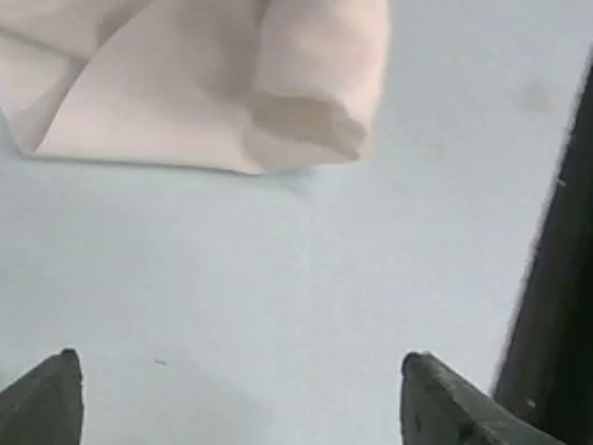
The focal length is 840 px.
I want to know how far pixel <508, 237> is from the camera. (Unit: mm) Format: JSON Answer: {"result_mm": 260}
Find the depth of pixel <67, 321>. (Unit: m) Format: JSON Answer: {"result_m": 0.19}
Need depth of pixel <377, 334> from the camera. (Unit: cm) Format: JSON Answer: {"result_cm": 22}
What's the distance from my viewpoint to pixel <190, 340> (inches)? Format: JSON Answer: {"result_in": 8}
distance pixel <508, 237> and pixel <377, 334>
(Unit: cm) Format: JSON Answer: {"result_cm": 6}
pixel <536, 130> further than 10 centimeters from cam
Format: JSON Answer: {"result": true}
